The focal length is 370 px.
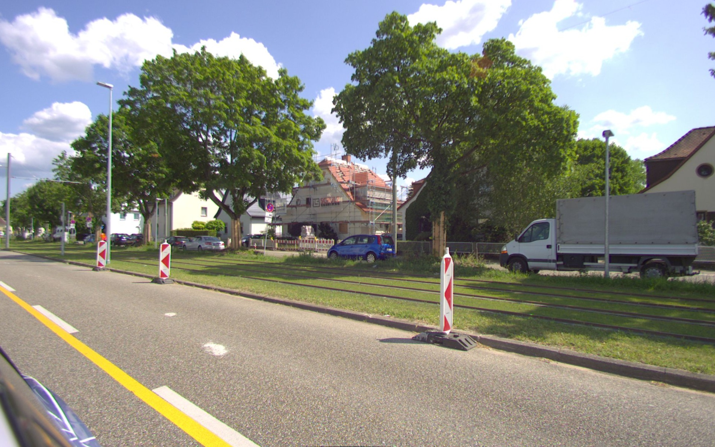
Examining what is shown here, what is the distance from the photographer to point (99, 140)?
34881mm

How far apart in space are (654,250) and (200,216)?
208 feet

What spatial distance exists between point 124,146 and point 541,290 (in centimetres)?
3871

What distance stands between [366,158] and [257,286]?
10.9m

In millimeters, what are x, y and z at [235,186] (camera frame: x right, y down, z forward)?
(-7473, -2224, 23793)

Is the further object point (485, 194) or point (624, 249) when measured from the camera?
point (485, 194)

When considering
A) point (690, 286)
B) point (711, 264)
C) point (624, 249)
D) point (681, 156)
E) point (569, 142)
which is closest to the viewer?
point (690, 286)

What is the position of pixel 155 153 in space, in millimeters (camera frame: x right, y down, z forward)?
(-21182, -7211, 40003)

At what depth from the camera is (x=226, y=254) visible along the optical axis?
26.0 m

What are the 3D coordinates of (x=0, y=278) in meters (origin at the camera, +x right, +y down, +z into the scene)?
(-11.76, 1.82, 12.43)

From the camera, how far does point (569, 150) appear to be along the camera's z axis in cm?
1352

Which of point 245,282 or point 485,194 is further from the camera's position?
point 485,194

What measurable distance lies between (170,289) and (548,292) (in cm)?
1004

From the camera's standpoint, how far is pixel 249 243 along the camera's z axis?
39723 millimetres

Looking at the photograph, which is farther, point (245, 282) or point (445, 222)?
point (445, 222)

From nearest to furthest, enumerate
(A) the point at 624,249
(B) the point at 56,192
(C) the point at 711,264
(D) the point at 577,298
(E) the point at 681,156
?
(D) the point at 577,298, (A) the point at 624,249, (C) the point at 711,264, (E) the point at 681,156, (B) the point at 56,192

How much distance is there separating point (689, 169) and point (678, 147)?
11.0 feet

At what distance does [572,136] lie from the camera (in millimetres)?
13443

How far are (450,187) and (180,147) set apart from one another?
1926 centimetres

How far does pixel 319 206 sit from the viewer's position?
40.0 meters

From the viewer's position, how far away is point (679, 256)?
11216 mm

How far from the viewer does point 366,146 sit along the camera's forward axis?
54.8ft

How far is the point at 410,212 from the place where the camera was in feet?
109
